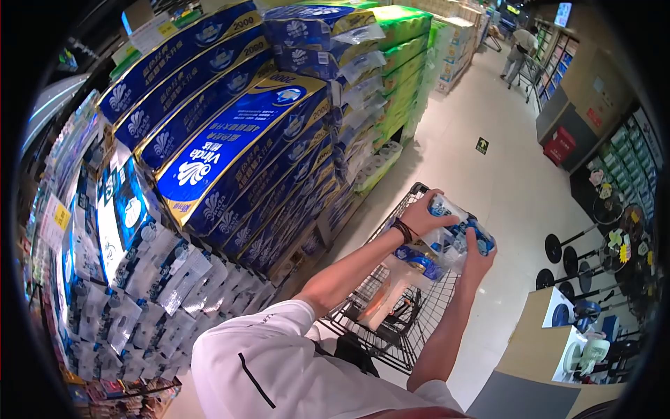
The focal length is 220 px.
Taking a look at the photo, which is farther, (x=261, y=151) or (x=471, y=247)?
(x=261, y=151)

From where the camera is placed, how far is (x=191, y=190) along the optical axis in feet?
1.341

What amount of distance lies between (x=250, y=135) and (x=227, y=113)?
16.6cm

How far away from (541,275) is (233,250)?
239.7cm

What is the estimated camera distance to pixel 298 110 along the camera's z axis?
0.505m

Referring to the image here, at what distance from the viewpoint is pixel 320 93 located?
1.773 feet

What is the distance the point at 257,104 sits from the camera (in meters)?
0.510

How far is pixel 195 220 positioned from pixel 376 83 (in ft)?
2.387

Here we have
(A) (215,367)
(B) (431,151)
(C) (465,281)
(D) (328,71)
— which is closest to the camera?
(A) (215,367)

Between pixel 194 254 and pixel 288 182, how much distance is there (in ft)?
1.266

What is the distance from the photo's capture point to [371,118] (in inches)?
32.85

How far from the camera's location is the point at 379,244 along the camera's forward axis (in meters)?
0.433

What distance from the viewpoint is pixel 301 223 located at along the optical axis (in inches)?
37.18

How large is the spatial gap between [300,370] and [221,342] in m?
0.099

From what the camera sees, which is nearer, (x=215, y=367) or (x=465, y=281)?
(x=215, y=367)

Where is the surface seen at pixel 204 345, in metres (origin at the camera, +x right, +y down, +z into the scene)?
(-0.157, 0.143, 0.174)

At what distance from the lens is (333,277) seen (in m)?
0.427

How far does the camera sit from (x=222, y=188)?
43.5cm

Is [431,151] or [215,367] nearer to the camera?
[215,367]

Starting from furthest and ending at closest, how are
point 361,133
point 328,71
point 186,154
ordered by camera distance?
point 361,133, point 328,71, point 186,154

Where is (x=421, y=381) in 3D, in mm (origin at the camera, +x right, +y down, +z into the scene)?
(172, 354, 346)

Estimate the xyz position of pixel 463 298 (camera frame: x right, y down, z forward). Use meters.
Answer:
(0.252, 0.165, 0.374)

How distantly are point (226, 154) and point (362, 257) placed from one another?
38.9 cm
